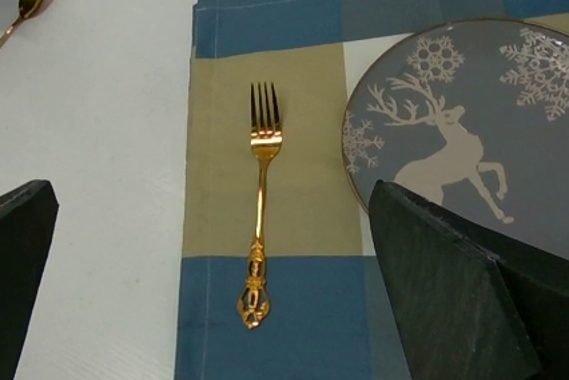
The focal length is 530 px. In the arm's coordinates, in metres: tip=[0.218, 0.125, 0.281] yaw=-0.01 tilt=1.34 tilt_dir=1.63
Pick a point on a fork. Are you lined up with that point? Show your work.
Fork: pixel (261, 197)
Going straight down, the gripper lands at: (331, 308)
Gap right in the image ~ -0.048 m
Gap up in the image ~ 0.090 m
Image right, in the arm's axes = (cos(yaw), sin(yaw)) = (cos(-0.01), sin(-0.01)) = (1.000, -0.010)
Image up, in the arm's axes = (-sin(yaw), cos(yaw)) = (0.010, 1.000)
Move = gap right * image right + gap up * image up = -0.048 * (1.000, -0.010) + 0.090 * (0.010, 1.000) = (-0.047, 0.090) m
Target = tip + move = (0.218, 0.125) + (-0.047, 0.090) = (0.171, 0.215) m
Distance to move = sqrt((-0.047)**2 + 0.090**2) = 0.102 m
Lined up (within 0.02 m)? 0.102 >= 0.02, so no
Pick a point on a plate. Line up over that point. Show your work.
Plate: pixel (508, 130)
Going straight down, the gripper lands at: (331, 308)
Gap right in the image ~ 0.147 m
Gap up in the image ~ 0.120 m
Image right, in the arm's axes = (cos(yaw), sin(yaw)) = (cos(-0.01), sin(-0.01)) = (1.000, -0.010)
Image up, in the arm's axes = (-sin(yaw), cos(yaw)) = (0.010, 1.000)
Move = gap right * image right + gap up * image up = 0.147 * (1.000, -0.010) + 0.120 * (0.010, 1.000) = (0.148, 0.119) m
Target = tip + move = (0.218, 0.125) + (0.148, 0.119) = (0.366, 0.244) m
Distance to move = sqrt(0.148**2 + 0.119**2) = 0.190 m
Already lined up (within 0.02 m)? 0.190 >= 0.02, so no
